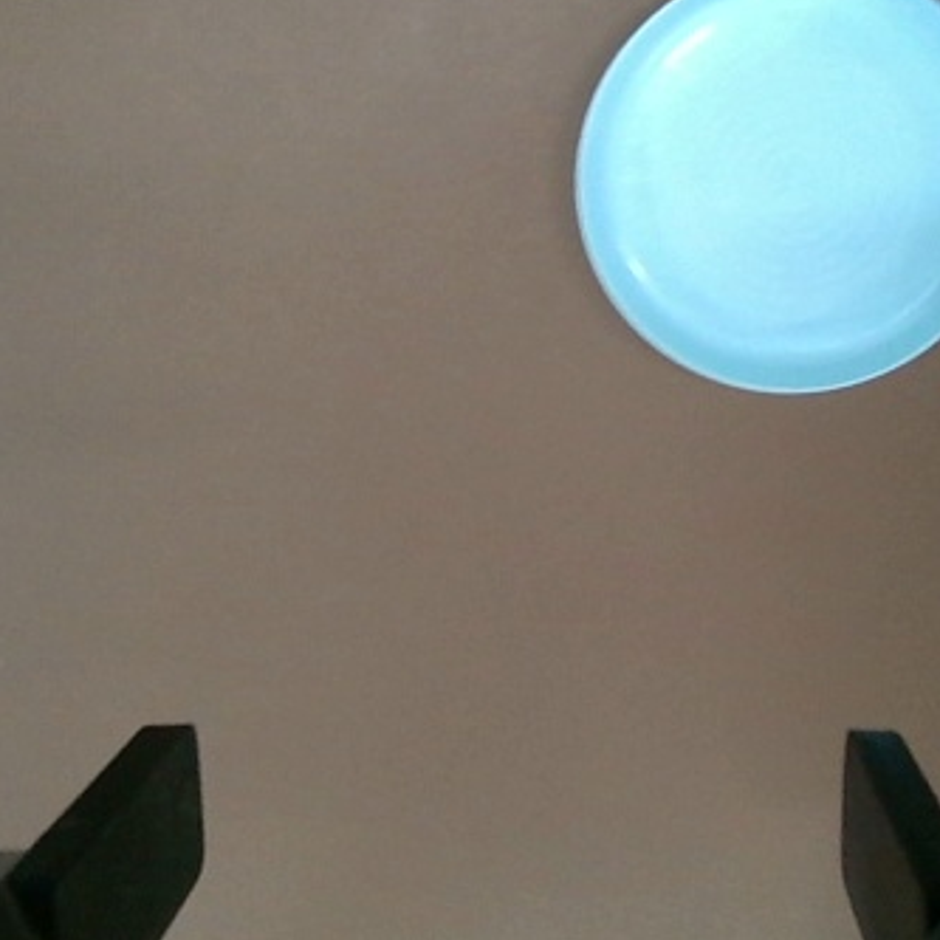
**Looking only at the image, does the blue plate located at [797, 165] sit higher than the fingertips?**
yes

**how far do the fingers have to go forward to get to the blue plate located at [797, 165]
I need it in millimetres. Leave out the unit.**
326

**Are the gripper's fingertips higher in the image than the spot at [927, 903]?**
yes

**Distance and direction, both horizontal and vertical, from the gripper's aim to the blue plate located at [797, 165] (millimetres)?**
right 100 and up 126

